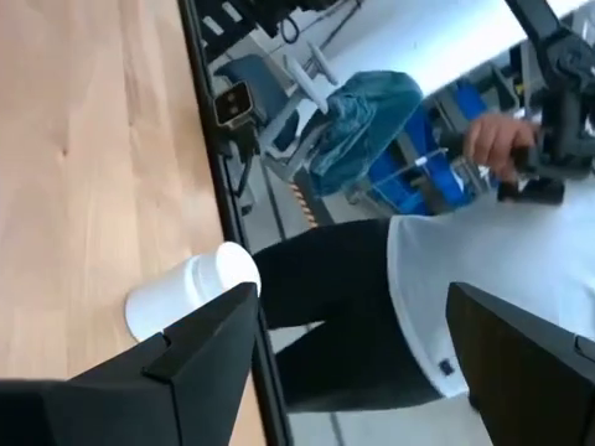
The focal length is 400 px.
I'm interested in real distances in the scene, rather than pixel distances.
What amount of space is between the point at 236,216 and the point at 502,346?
342mm

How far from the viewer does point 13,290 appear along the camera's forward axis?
0.188 m

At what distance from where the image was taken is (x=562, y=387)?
0.059m

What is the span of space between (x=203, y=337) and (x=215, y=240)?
293 mm

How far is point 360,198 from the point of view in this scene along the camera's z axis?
2716 millimetres

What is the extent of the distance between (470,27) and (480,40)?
0.096 m

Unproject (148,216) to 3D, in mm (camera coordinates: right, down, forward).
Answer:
(-109, -5, 294)

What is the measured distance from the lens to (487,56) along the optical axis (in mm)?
2436

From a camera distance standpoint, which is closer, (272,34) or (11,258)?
(11,258)

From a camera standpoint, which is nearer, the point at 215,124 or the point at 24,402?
the point at 24,402

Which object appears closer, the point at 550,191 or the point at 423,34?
the point at 550,191

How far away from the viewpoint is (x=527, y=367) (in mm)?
67

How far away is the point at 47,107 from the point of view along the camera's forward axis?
259 millimetres

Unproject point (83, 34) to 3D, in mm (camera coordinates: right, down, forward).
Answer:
(-174, -154, 328)

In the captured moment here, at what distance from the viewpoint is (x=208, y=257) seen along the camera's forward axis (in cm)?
22.1

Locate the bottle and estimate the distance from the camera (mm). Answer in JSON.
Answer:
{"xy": [192, 291], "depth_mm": 216}

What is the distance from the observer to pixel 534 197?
17.41 inches

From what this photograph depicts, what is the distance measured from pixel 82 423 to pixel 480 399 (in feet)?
0.251
